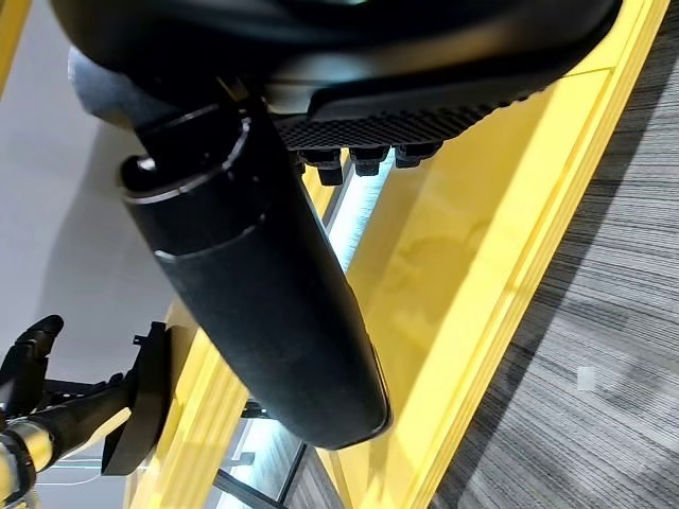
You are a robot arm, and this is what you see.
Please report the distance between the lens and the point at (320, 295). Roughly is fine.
7 cm.

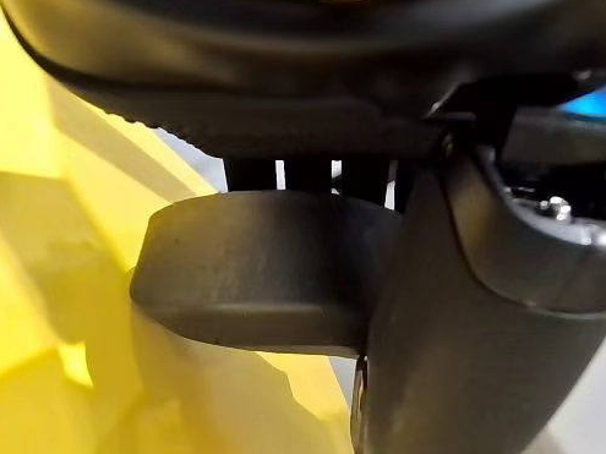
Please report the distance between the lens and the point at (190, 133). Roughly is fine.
7 cm.

